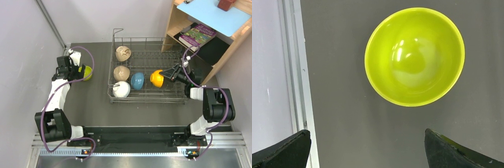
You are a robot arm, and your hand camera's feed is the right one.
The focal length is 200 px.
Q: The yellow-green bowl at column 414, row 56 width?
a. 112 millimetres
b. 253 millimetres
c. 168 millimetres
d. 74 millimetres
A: a. 112 millimetres
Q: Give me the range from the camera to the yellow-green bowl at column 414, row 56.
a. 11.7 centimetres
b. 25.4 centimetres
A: b. 25.4 centimetres
